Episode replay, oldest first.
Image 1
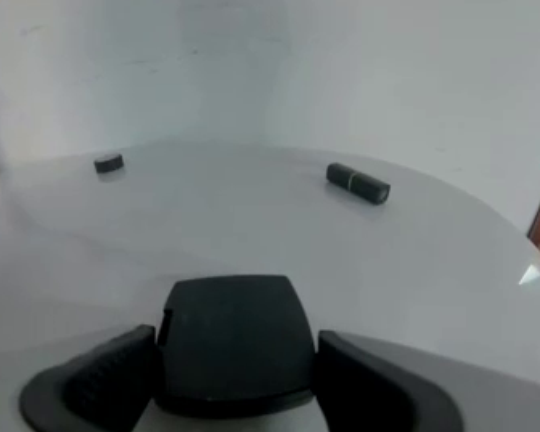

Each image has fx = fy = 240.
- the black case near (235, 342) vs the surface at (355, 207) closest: The black case near (235, 342)
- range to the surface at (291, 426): 3 inches
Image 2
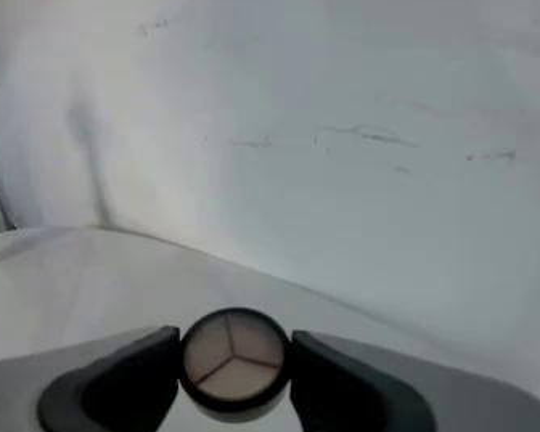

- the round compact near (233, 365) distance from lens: 4 inches
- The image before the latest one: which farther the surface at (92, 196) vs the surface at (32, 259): The surface at (92, 196)
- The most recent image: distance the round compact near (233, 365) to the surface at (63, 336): 9 inches
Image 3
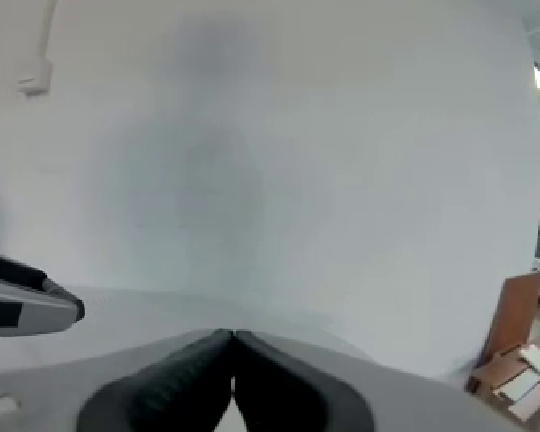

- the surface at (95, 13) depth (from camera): 17 inches
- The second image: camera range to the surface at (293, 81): 8 inches
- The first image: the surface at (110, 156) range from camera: 14 inches
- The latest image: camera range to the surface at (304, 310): 26 inches
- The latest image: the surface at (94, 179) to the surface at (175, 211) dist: 9 inches
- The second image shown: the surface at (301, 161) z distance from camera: 9 inches
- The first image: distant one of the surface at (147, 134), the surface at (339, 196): The surface at (147, 134)
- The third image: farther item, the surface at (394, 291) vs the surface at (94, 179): The surface at (394, 291)
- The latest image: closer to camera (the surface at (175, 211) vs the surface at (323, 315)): The surface at (175, 211)
